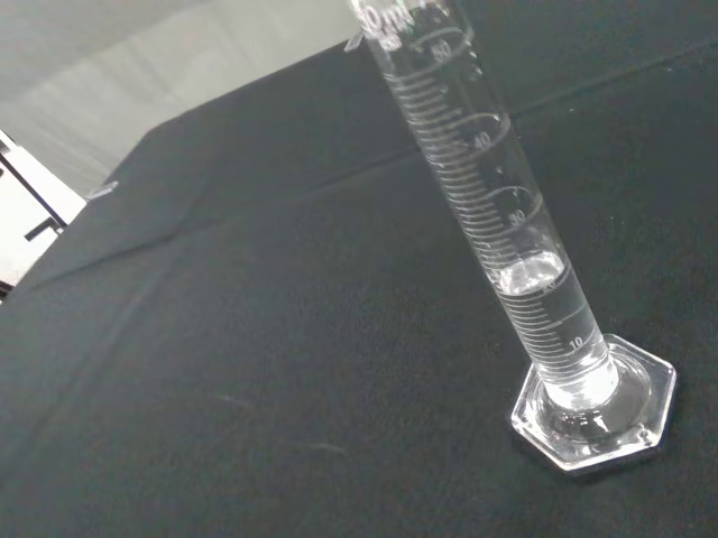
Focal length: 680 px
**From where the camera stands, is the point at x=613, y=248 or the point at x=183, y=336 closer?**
point at x=613, y=248

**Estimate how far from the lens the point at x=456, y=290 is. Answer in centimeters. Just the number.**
35.8

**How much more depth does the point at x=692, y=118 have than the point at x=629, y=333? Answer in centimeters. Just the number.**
8.9

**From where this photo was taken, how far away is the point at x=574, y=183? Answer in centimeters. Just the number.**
37.9

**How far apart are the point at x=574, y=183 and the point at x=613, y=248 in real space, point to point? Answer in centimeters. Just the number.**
6.6

